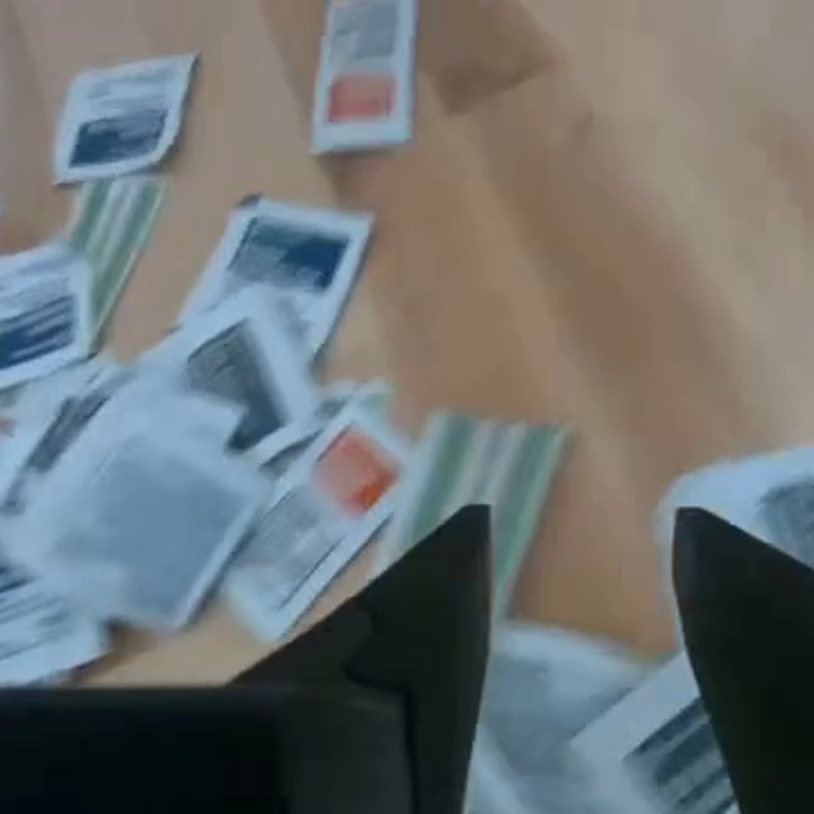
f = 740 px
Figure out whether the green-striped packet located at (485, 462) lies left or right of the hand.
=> left
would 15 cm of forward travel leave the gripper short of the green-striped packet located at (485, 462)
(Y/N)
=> N
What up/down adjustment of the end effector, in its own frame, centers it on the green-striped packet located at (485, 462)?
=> 2.3 cm down
